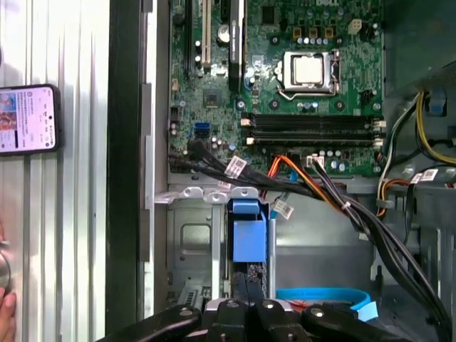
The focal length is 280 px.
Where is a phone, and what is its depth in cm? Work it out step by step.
Pixel: (25, 117)
Opposite edges: (29, 86), (31, 153)
Size in the image = √((31 − 29)² + (153 − 86)²) = 67 px
Real size ≈ 7.8 cm
Distance from the camera = focal length × real size ÷ size in the image = 280 × 7.8 ÷ 67 = 32.6 cm
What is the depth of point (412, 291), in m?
0.21
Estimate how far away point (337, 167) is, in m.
0.32
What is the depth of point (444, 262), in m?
0.23
